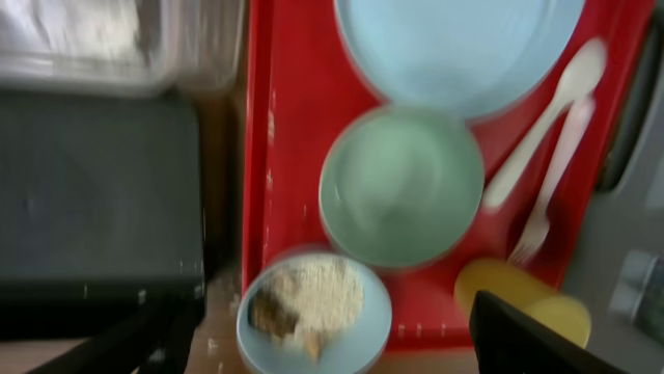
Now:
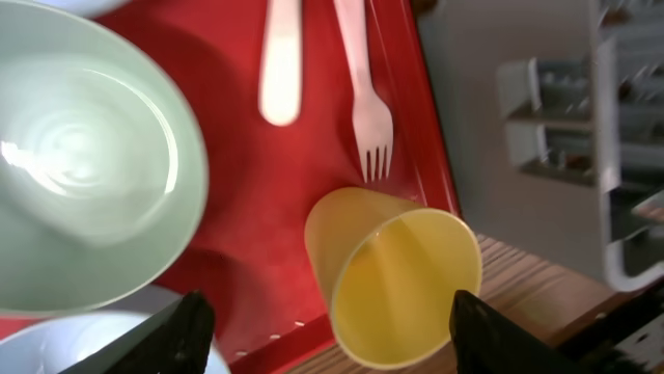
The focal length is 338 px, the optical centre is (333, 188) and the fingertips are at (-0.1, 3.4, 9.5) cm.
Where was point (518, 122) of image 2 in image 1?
[628, 286]
